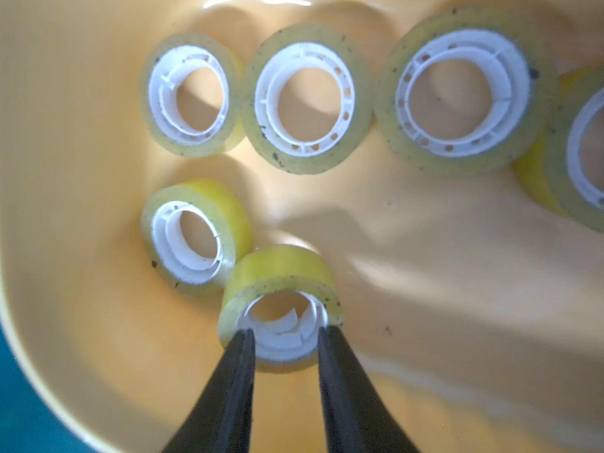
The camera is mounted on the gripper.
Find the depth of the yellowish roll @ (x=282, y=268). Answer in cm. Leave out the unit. 9.3
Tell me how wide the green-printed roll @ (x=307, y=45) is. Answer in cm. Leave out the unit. 4.2
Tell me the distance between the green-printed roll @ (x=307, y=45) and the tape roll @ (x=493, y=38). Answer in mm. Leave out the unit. 51
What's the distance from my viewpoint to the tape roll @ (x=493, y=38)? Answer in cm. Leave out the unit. 7.6
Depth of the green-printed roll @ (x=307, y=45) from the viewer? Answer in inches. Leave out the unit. 3.5
